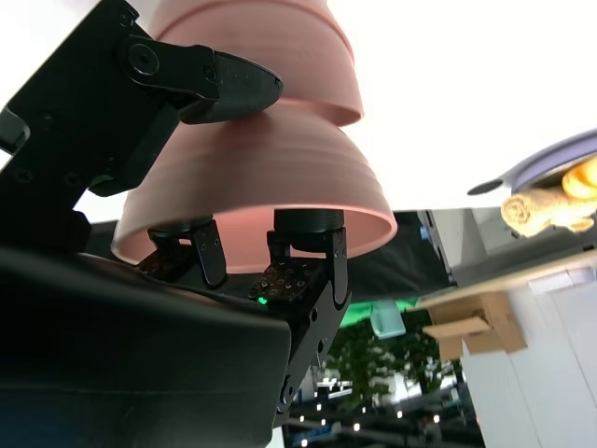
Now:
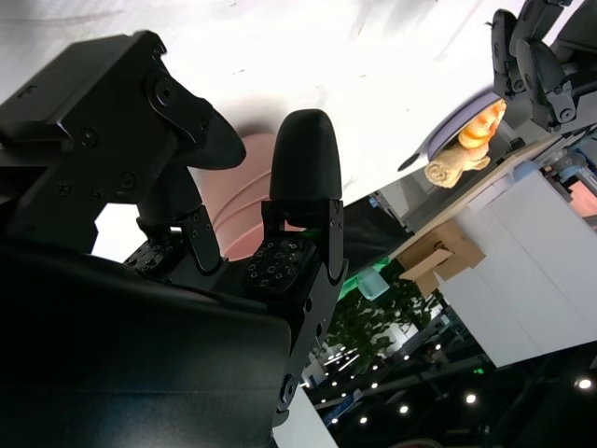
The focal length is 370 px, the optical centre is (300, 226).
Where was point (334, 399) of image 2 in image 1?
[312, 421]
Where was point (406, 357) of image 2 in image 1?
[399, 414]
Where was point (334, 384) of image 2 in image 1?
[318, 407]
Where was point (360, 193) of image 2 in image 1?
[410, 203]
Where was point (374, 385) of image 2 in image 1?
[356, 427]
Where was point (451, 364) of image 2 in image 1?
[444, 442]
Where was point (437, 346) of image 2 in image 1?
[436, 418]
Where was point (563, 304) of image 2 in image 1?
out of view
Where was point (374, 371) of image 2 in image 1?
[362, 413]
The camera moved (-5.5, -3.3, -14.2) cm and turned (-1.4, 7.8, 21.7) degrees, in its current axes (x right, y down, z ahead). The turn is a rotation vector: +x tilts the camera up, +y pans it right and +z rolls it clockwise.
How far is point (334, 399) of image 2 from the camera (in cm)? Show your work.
Match in image 1: (312, 421)
Lens distortion: small
Without the rotation = (312, 421) rotated by (1.4, -7.8, -21.7) degrees = (331, 400)
Disparity in x = 331 - 334 = -3 px, too small to triangulate
Estimated depth: about 445.2 cm
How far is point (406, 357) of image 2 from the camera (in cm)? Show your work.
Match in image 1: (399, 414)
Lens distortion: small
Without the rotation = (399, 414) rotated by (1.4, -7.8, -21.7) degrees = (404, 358)
Disparity in x = 404 - 406 = -2 px, too small to triangulate
Estimated depth: about 447.3 cm
